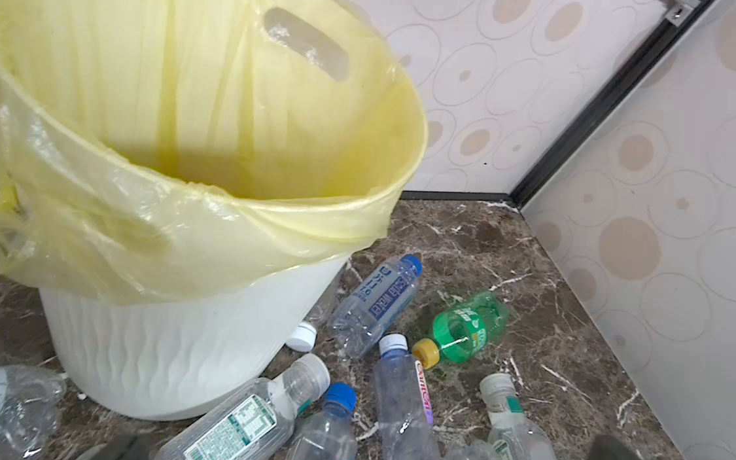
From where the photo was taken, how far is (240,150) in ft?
1.521

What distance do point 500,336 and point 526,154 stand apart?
1.246 ft

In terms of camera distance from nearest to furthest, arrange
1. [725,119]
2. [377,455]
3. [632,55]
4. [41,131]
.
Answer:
[41,131]
[377,455]
[725,119]
[632,55]

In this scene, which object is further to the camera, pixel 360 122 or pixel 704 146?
pixel 704 146

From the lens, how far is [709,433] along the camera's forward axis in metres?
0.695

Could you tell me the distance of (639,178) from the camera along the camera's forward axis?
763mm

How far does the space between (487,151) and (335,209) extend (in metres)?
0.656

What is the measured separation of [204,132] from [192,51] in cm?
8.4

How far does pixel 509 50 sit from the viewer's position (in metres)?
0.638

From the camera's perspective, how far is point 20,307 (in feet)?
1.325

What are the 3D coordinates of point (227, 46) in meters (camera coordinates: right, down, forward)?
(-0.128, -0.157, 0.390)

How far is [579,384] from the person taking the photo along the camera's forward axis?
2.162ft

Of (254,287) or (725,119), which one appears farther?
(725,119)

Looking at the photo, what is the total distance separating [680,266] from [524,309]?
26.6 centimetres

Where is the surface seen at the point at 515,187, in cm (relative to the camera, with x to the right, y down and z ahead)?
(31.6, -8.7, 93.9)

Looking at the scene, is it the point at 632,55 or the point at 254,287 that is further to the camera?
the point at 632,55

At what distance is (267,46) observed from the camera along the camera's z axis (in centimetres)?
39.5

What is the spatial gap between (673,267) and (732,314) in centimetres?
9.6

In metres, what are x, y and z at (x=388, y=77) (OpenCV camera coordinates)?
(0.017, -0.116, 0.350)

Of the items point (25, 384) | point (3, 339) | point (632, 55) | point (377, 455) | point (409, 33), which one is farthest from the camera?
point (632, 55)

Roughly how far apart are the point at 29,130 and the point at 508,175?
850 mm

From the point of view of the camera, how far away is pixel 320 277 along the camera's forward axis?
11.23 inches

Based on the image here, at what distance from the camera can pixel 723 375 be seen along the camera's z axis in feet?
2.224
